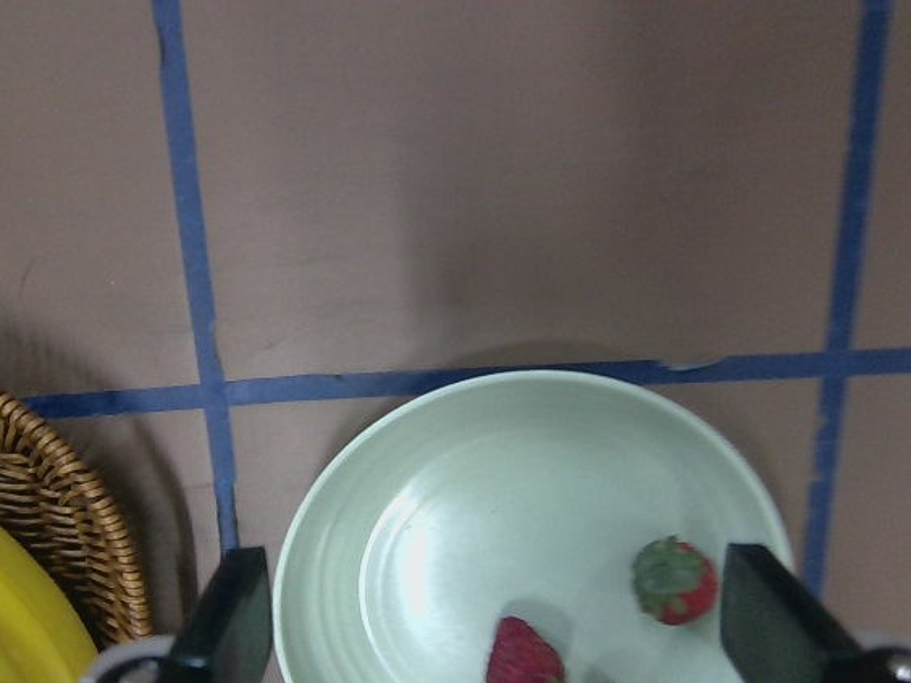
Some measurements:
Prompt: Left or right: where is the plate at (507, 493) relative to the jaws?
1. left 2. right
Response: 2

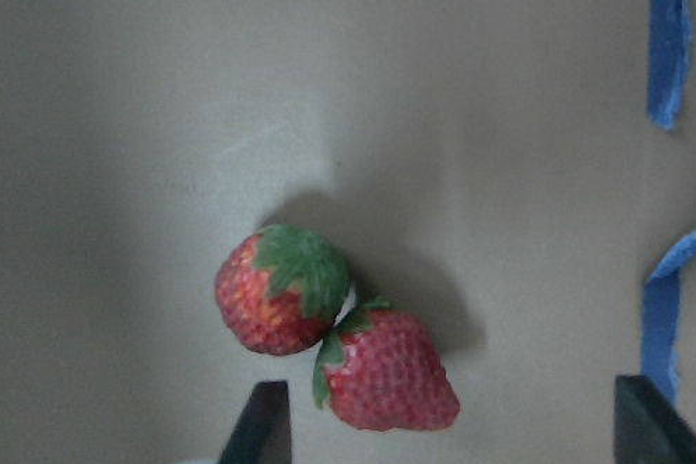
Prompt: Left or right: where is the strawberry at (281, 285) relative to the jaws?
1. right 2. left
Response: 2

